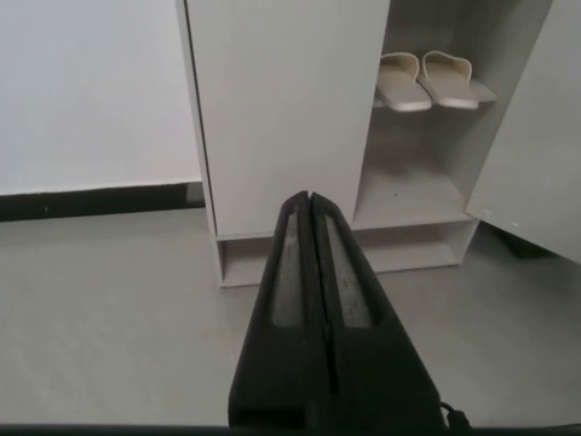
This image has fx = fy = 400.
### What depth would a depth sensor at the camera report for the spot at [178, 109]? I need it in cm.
79.9 centimetres

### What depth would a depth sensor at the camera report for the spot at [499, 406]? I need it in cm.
64.0 centimetres

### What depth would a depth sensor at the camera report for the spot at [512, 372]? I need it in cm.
68.0 centimetres

